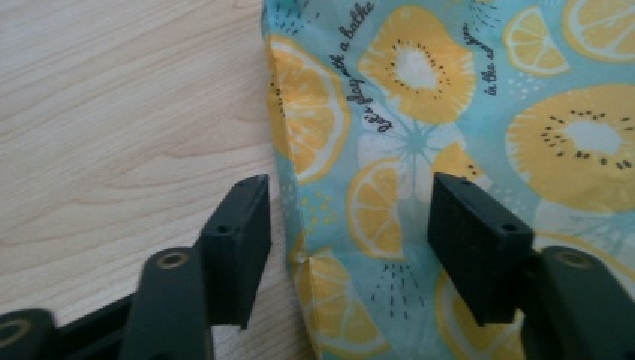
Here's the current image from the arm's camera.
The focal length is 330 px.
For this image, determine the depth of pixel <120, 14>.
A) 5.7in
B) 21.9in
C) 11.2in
A
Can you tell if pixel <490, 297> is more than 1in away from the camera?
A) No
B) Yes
B
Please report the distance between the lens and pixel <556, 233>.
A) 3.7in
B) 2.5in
A
